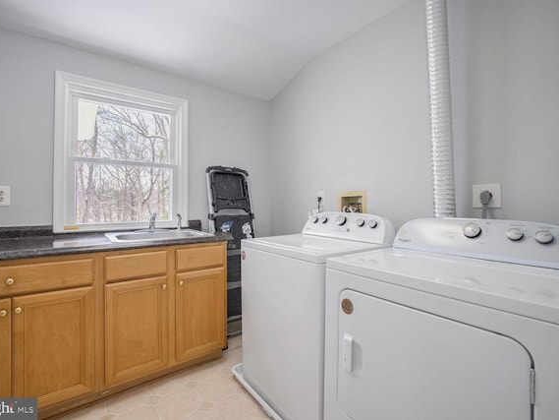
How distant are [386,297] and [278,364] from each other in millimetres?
803

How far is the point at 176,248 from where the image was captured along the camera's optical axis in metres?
1.82

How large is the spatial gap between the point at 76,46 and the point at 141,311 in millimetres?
1929

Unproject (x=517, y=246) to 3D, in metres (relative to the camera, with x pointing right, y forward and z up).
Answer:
(0.93, 1.03, -0.14)

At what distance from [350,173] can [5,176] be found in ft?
7.74

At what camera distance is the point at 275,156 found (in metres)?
2.90

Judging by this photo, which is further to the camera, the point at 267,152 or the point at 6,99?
the point at 267,152

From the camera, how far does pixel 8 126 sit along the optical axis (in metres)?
1.78

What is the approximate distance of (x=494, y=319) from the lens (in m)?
0.68

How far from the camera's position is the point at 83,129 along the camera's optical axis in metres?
2.07

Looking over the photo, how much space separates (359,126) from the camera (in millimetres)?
1996

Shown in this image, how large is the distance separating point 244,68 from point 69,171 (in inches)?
64.4

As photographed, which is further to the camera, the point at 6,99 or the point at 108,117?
the point at 108,117

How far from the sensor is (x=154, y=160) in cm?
238

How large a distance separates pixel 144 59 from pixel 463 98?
89.9 inches

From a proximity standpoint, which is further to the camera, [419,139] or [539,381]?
[419,139]

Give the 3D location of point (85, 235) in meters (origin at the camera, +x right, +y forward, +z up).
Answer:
(-1.41, 1.98, -0.19)

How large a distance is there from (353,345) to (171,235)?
5.77ft

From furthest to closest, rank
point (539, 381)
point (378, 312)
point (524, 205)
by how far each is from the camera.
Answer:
point (524, 205) > point (378, 312) > point (539, 381)

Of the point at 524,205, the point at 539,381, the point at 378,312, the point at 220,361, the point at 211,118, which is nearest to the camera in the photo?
the point at 539,381

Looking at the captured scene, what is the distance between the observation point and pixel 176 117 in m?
2.44

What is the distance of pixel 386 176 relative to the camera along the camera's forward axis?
5.99ft

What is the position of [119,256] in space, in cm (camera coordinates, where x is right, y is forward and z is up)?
(-96, 162, -28)
